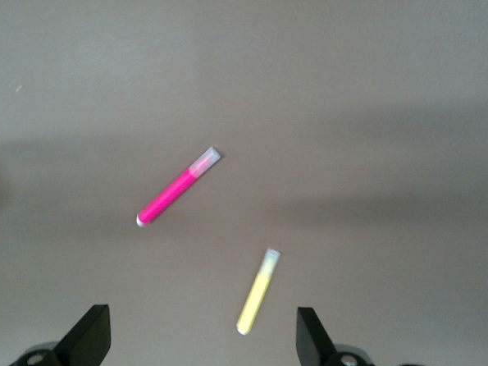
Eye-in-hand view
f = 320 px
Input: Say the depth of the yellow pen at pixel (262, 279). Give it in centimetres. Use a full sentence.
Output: Seen from the camera, the yellow pen at pixel (262, 279) lies at a depth of 40.0 centimeters.
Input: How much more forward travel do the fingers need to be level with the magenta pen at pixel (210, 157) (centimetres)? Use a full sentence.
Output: To be level with the magenta pen at pixel (210, 157), the gripper must still advance 20.0 centimeters.
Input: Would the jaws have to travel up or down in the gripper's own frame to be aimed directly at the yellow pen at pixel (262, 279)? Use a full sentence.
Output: In the gripper frame, the vertical direction toward the yellow pen at pixel (262, 279) is down.
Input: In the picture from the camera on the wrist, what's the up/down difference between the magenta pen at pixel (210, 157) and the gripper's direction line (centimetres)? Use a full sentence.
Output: In the eye-in-hand camera, the up/down gap between the gripper's aim and the magenta pen at pixel (210, 157) is 8.2 centimeters up.
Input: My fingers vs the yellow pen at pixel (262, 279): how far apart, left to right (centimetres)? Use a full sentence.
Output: Seen from the wrist camera, the yellow pen at pixel (262, 279) is offset from the fingertips by 5.7 centimeters right.
